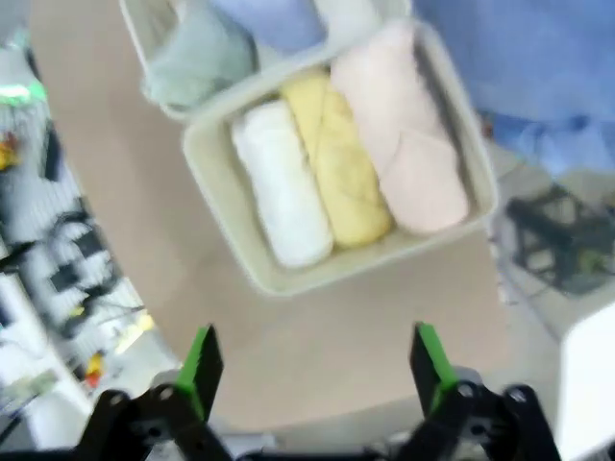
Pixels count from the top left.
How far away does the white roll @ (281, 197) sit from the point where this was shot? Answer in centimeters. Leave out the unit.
41.1
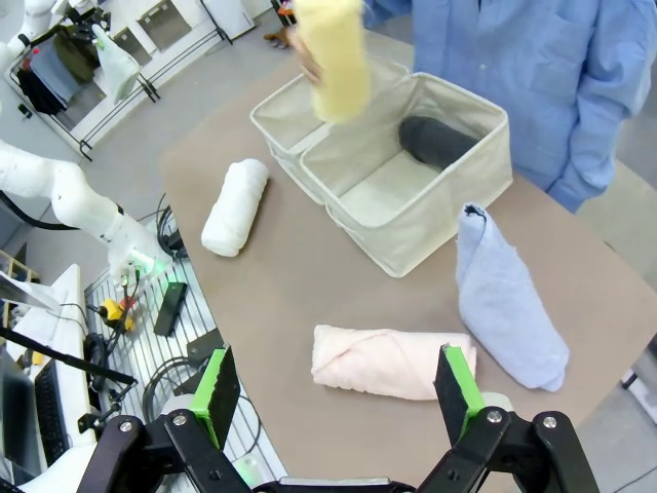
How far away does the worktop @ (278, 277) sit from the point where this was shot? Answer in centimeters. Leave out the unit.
66.6
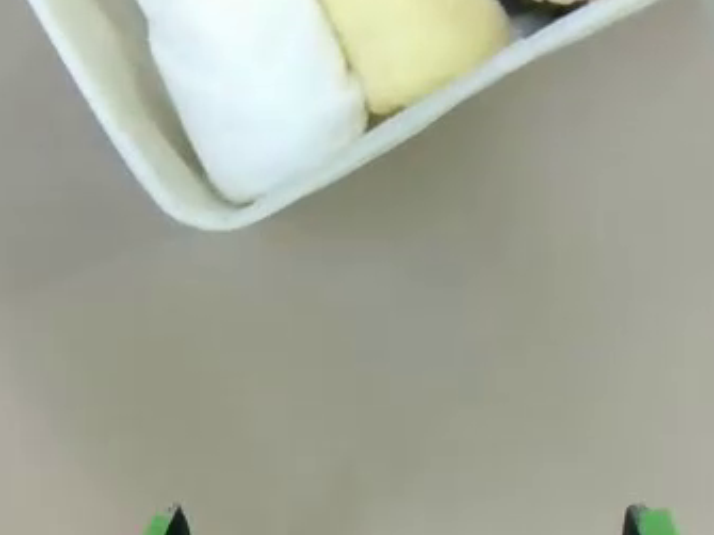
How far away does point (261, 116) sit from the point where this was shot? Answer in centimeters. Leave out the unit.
33.1
